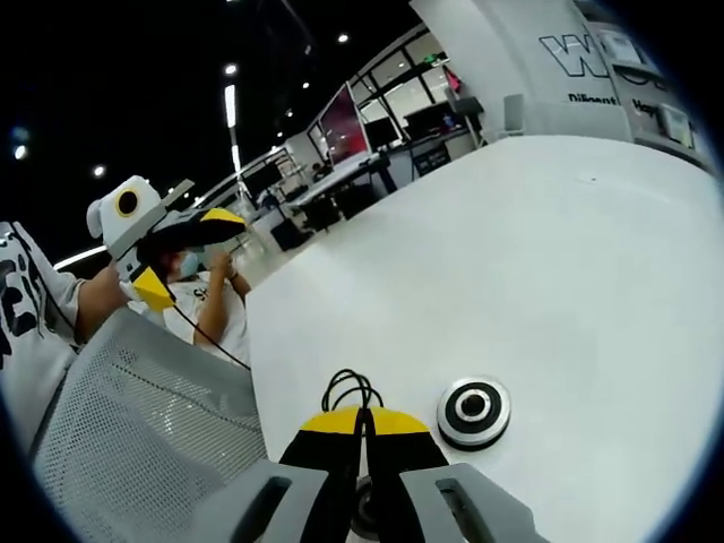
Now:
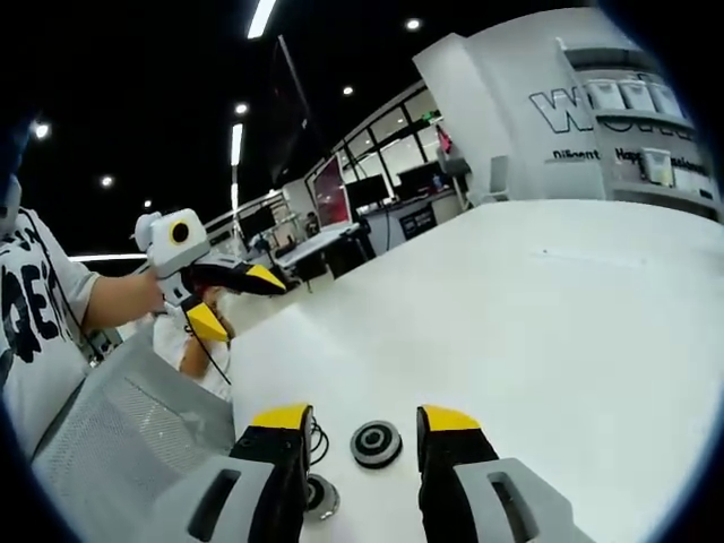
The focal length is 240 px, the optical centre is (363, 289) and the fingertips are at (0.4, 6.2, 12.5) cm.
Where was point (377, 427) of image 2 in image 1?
[477, 387]
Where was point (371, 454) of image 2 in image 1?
[471, 430]
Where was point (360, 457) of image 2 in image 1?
[453, 435]
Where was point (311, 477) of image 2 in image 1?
[367, 483]
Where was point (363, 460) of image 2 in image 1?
[458, 439]
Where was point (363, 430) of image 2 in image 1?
[455, 393]
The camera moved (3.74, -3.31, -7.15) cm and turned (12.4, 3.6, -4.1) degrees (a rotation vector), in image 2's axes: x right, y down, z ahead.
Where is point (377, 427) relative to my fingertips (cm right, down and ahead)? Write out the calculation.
Match in image 1: (477, 387)
Lens distortion: too large to triangulate
Depth ≈ 17.6 cm
Right of the camera ≈ 1.1 cm
Down from the camera ≈ 11.5 cm
From the fingertips = (right, down, depth) - fingertips = (1.1, 11.5, 17.6) - (0.4, 6.2, 12.5) = (0.7, 5.3, 5.1) cm
Between the fingers? no
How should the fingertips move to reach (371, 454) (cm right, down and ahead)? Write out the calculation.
Match in image 1: (471, 430)
Lens distortion: too large to triangulate
Depth ≈ 15.5 cm
Right of the camera ≈ 0.6 cm
Down from the camera ≈ 12.9 cm
From the fingertips = (right, down, depth) - fingertips = (0.6, 12.9, 15.5) - (0.4, 6.2, 12.5) = (0.2, 6.7, 3.0) cm
Between the fingers? no
